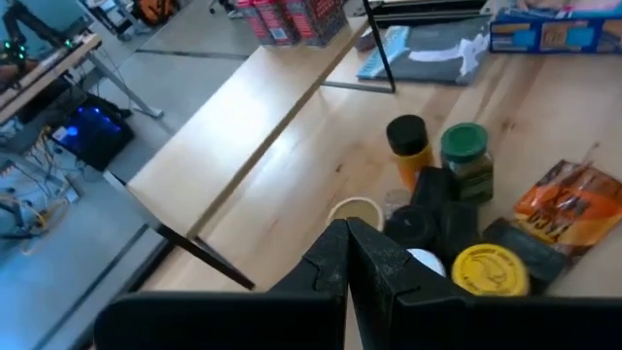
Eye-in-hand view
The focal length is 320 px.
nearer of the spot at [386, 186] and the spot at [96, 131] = The spot at [386, 186].
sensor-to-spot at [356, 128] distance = 551 millimetres.
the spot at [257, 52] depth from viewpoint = 558 millimetres.
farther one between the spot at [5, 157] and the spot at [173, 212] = The spot at [5, 157].
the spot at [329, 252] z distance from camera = 77 millimetres.
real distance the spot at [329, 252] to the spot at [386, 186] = 390 millimetres.
